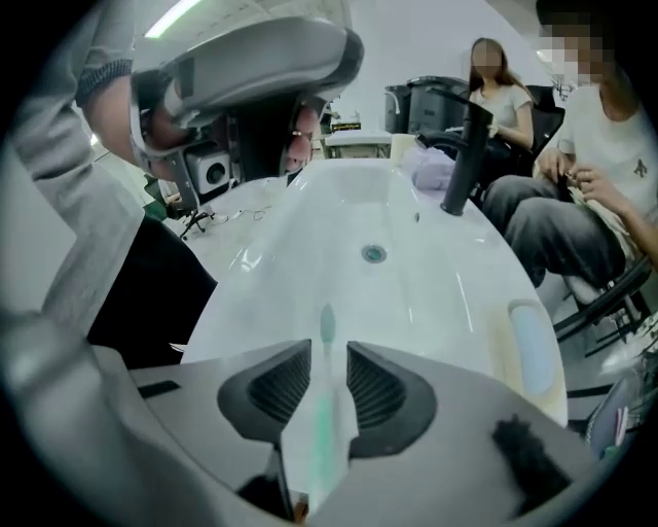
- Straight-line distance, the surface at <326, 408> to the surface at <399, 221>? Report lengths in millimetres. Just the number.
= 408
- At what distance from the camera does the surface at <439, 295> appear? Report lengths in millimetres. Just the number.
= 198
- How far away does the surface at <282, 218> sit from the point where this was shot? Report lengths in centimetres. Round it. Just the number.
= 27
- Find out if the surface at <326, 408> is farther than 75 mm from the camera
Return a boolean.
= true
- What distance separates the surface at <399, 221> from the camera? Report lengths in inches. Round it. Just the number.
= 14
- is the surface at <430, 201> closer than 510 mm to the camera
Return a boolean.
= true
